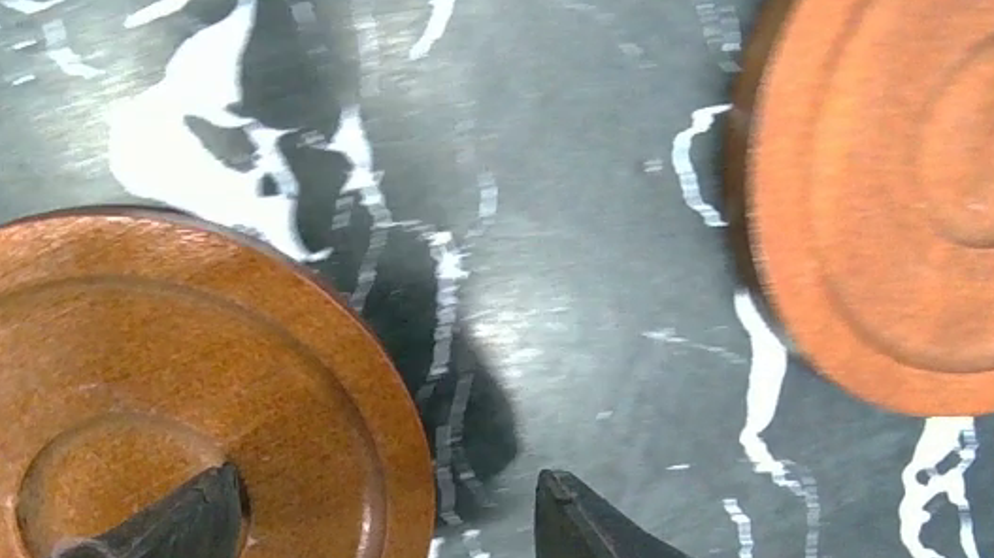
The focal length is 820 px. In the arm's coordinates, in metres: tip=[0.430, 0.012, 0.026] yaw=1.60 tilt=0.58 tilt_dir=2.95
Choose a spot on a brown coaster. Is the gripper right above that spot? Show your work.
Brown coaster: at (102, 353)
Spot straight below the gripper: (379, 480)
Gap right in the picture ≈ -0.046 m
Gap up in the picture ≈ 0.025 m
Picture right, in the arm's axes = (cos(yaw), sin(yaw)) = (cos(1.60), sin(1.60)) = (-0.029, 1.000)
Picture up, in the arm's axes = (-sin(yaw), cos(yaw)) = (-1.000, -0.029)
Move = gap right × picture right + gap up × picture up = -0.046 × (-0.029, 1.000) + 0.025 × (-1.000, -0.029) = (-0.024, -0.047) m
Target = tip + move = (0.430, 0.012) + (-0.024, -0.047) = (0.406, -0.035) m
Distance to move = √((-0.024)² + (-0.047)²) = 0.053 m
Lined up (within 0.02 m)? 0.053 ≥ 0.02, so no
